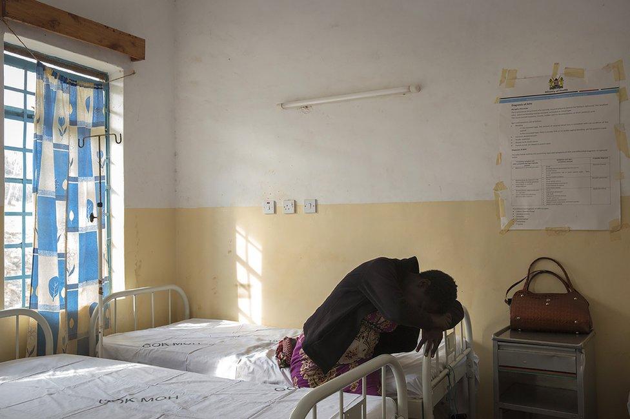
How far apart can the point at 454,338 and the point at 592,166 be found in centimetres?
136

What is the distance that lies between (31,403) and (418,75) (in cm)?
306

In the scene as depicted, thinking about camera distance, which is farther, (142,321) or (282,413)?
(142,321)

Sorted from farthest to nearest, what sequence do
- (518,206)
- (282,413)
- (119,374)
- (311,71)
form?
(311,71), (518,206), (119,374), (282,413)

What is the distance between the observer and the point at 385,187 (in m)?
3.92

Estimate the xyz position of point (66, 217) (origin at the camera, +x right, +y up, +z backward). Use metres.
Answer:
(-1.75, -0.06, -3.80)

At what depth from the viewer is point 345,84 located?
4.07m

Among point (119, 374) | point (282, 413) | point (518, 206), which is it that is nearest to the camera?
point (282, 413)

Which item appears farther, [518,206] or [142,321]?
[142,321]

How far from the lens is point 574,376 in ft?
9.70

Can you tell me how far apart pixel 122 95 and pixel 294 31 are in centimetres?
143

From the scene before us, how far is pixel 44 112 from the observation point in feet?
12.1

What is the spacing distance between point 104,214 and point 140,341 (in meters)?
1.10

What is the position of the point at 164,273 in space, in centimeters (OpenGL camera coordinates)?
(-129, -55, -464)

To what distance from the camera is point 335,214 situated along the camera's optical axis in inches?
161

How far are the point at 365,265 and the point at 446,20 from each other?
1989 mm

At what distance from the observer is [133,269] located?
434 centimetres

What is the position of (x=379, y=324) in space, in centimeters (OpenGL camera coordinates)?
(33, -59, -275)

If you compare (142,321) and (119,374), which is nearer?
(119,374)

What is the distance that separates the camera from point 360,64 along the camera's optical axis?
13.2 ft

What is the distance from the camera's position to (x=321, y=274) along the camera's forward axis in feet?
13.6

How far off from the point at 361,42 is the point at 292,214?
1.40 metres

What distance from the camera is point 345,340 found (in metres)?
2.71
